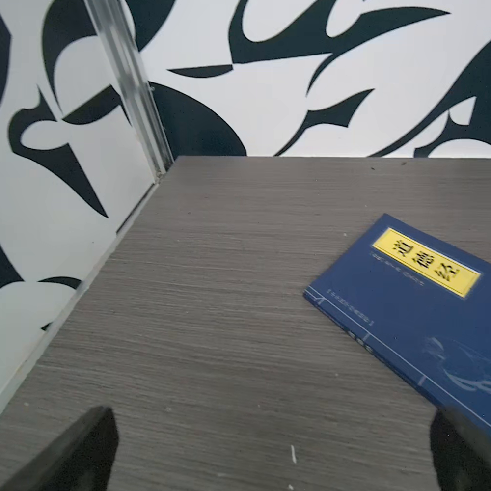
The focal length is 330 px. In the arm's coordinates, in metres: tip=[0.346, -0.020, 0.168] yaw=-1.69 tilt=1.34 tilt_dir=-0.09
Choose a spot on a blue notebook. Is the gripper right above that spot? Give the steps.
Blue notebook: at (481, 339)
Going straight down, the gripper lands: below the image
Offset right in the image ≈ 0.154 m
Offset up in the image ≈ 0.109 m
Image right, in the arm's axes = (cos(yaw), sin(yaw)) = (cos(-1.69), sin(-1.69)) = (-0.119, -0.993)
Image up, in the arm's axes = (-sin(yaw), cos(yaw)) = (0.993, -0.119)
Move = offset right · image right + offset up · image up = 0.154 · (-0.119, -0.993) + 0.109 · (0.993, -0.119) = (0.090, -0.166) m
Goal = tip + move = (0.346, -0.020) + (0.090, -0.166) = (0.436, -0.186) m
Length of the move = √(0.090² + (-0.166)²) = 0.189 m
Lined up (within 0.02 m)? 0.189 ≥ 0.02, so no
